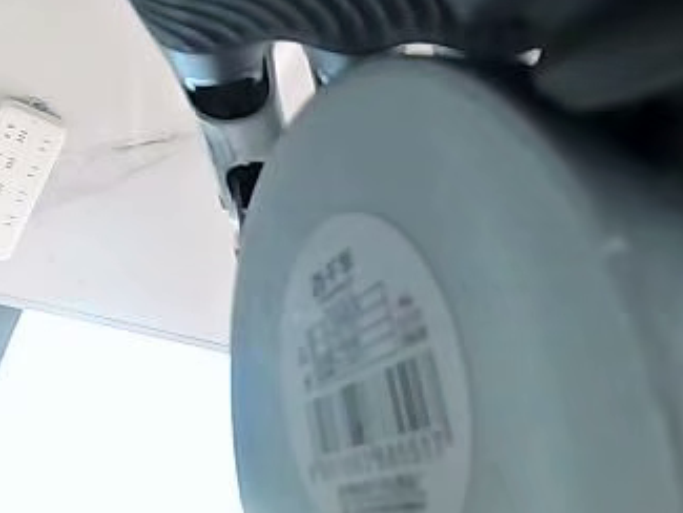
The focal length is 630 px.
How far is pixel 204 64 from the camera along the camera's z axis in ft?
0.342

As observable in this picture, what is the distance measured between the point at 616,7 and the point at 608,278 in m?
0.025

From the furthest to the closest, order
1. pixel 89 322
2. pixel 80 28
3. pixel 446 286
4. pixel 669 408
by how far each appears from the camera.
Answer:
pixel 89 322
pixel 80 28
pixel 446 286
pixel 669 408

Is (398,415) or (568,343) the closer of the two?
(568,343)

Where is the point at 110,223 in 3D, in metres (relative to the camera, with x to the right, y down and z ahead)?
(-0.277, -0.042, 0.831)

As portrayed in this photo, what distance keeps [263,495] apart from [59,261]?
2.689 ft

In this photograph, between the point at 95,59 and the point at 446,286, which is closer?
the point at 446,286

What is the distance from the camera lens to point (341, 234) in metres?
0.085

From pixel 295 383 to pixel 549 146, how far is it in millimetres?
54

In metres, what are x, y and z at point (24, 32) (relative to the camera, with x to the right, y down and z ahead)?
(-0.308, -0.222, 0.677)

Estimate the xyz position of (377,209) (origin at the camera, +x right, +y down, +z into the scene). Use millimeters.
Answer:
(4, -6, 79)

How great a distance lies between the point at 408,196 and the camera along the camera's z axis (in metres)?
0.074

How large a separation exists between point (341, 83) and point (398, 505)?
53 millimetres

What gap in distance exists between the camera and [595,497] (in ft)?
0.178

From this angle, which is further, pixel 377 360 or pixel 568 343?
pixel 377 360

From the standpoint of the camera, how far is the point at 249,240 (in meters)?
0.106

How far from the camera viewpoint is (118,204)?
2.675 ft

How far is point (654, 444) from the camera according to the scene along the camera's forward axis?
49 millimetres

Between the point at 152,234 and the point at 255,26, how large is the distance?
0.792 metres

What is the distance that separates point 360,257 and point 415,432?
2.2 cm

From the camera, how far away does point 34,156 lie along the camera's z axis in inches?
29.94

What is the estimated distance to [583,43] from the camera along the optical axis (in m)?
0.058

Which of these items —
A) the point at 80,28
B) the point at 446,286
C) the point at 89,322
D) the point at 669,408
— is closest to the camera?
the point at 669,408
